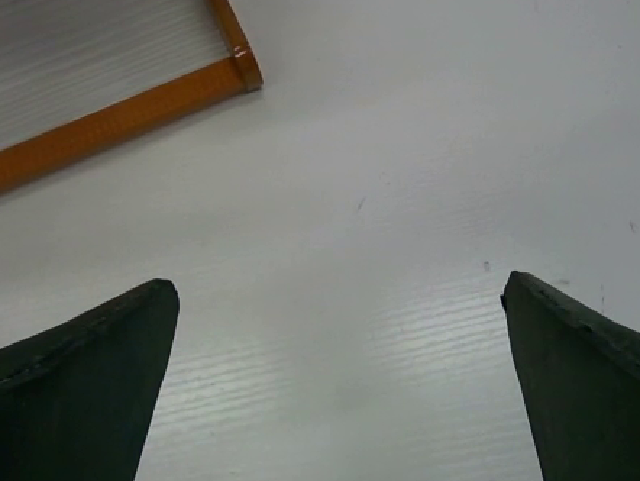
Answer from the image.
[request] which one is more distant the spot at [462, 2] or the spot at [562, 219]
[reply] spot at [462, 2]
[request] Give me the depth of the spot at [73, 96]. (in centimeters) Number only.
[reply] 37.8
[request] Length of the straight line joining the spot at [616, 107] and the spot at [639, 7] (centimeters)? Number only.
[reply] 8.3
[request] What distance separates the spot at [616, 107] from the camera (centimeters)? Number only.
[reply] 34.9
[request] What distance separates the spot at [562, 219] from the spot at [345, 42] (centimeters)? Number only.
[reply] 18.1
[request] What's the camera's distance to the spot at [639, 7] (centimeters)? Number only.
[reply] 36.9
